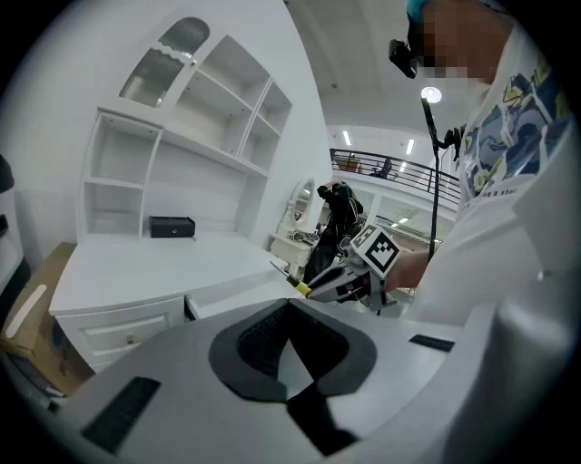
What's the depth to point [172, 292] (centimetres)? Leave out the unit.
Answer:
30.2
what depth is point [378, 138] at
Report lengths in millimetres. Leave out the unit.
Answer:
3466
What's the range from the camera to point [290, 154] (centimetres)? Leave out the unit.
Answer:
128.3
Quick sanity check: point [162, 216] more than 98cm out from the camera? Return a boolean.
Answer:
False
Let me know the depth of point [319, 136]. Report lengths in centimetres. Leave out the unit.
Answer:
157.2
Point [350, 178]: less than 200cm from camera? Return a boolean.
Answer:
False
